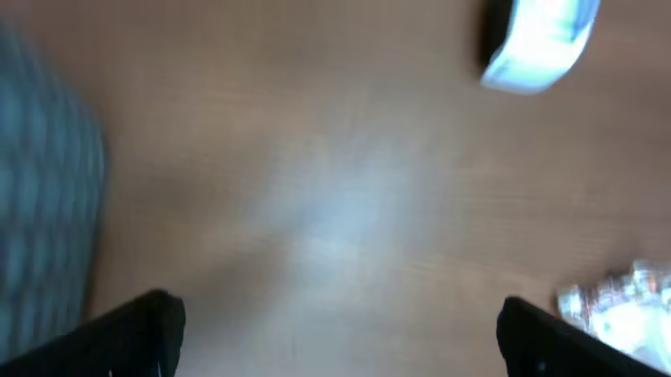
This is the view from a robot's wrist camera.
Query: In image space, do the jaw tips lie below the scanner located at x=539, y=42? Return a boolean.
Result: True.
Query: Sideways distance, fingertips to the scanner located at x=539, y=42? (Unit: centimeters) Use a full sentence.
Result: Measured left/right from the fingertips, the scanner located at x=539, y=42 sits 21cm to the right.
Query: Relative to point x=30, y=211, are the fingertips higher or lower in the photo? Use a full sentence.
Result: In the photo, the fingertips appear lower than point x=30, y=211.
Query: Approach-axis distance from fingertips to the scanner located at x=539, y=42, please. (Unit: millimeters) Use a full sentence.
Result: Along where the gripper points, the separation between its tips and the scanner located at x=539, y=42 is 320mm.
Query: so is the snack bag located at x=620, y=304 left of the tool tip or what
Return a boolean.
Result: false
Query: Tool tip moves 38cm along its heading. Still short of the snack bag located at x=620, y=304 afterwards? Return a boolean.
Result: false
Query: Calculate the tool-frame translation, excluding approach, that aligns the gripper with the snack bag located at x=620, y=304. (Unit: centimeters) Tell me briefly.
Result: Move the gripper 32cm to the right and 21cm down.
